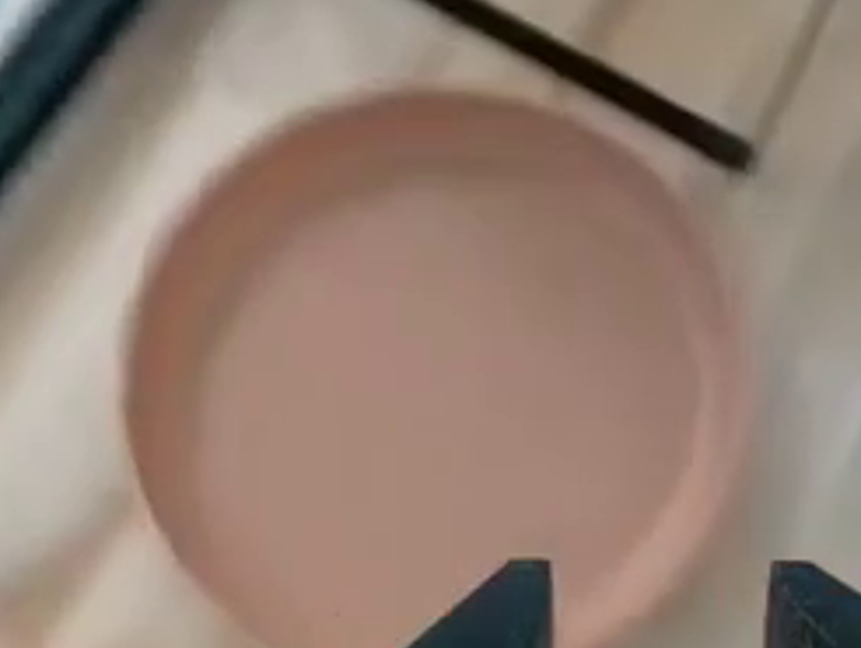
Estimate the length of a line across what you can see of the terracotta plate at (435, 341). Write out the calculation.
True span ≈ 18.7 cm
Edge pixels: (127, 381), (743, 381)
Span in pixels = 743 - 127 = 616 px
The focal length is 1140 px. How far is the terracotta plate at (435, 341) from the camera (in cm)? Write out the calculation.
Distance from the camera = focal length × true span / span in pixels = 1140 × 18.7 / 616 = 34.6 cm
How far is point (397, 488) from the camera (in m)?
0.348
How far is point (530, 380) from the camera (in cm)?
35.8
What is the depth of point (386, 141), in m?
0.366
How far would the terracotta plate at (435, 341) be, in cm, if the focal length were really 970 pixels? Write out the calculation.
Distance from the camera = focal length × true span / span in pixels = 970 × 18.7 / 616 = 29.4 cm
